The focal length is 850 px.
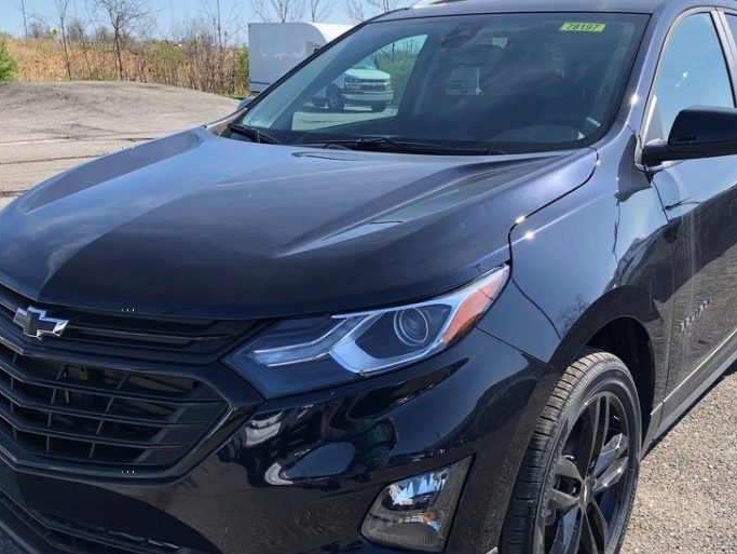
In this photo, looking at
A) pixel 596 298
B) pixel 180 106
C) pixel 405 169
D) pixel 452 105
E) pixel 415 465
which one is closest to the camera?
pixel 415 465

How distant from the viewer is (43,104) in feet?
76.5

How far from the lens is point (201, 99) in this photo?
25.7m

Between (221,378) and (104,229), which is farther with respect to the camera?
(104,229)

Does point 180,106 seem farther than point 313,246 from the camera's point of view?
Yes

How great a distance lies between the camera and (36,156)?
14.0m

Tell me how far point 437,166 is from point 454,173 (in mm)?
105

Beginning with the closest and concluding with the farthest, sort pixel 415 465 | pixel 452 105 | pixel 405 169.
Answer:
pixel 415 465 → pixel 405 169 → pixel 452 105

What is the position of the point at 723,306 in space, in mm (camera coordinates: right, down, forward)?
(1426, 115, 3350)

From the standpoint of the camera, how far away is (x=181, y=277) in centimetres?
207

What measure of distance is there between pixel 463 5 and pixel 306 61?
778 mm

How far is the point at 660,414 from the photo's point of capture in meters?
2.95

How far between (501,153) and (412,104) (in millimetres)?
750

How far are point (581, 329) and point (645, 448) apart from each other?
0.92 metres

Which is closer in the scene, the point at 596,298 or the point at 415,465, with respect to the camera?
the point at 415,465

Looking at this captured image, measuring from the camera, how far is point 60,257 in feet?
7.52

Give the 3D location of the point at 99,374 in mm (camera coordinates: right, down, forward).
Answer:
(-624, 227, 2025)

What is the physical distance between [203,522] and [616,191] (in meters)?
1.55

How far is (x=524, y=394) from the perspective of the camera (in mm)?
2042

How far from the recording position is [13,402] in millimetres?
2186

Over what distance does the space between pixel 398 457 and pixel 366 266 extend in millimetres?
457

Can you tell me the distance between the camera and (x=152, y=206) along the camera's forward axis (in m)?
2.52

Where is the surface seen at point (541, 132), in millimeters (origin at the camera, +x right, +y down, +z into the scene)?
(600, -502, 2963)
